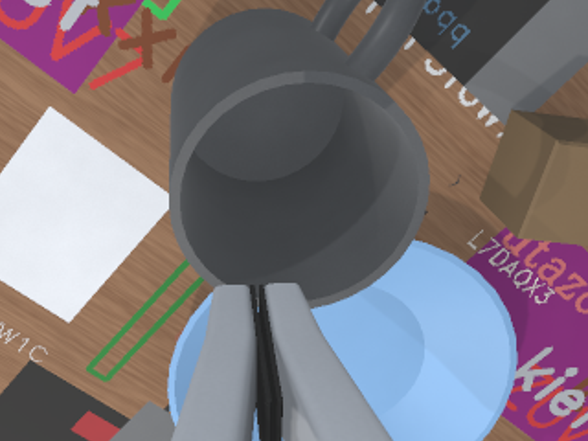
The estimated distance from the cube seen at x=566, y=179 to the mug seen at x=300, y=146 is 3.8 in.
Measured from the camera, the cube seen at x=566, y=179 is 10.5 in away.
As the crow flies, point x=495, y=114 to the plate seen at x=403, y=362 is 4.8 in.
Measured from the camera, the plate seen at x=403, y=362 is 13.4 in away.
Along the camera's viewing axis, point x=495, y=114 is 11.6 in out.
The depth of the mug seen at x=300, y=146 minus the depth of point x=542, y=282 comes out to -2.1 in.
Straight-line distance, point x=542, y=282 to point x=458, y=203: 2.4 in.
